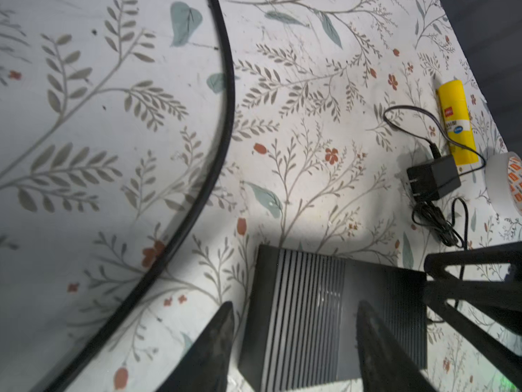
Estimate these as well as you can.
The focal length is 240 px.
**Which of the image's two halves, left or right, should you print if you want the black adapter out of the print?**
Left

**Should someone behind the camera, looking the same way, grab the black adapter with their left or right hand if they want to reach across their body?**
Left

